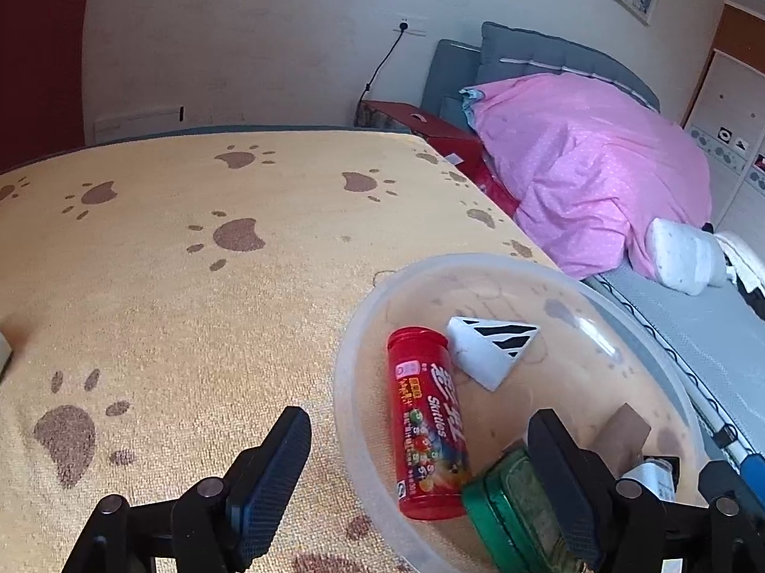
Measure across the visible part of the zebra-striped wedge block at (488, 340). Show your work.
Physical size ≈ 4.0 cm
Edges: (455, 316), (517, 362)
Size in the image = √((517 − 455)² + (362 − 316)²) = 77 px
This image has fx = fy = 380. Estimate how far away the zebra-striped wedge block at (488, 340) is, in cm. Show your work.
Depth = focal length × physical size ÷ size in the image = 380 × 4.0 ÷ 77 = 19.7 cm
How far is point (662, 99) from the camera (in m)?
2.299
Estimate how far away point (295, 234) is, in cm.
25.9
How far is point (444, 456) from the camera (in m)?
0.139
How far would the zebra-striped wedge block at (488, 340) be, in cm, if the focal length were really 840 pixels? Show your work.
Depth = focal length × physical size ÷ size in the image = 840 × 4.0 ÷ 77 = 43.6 cm
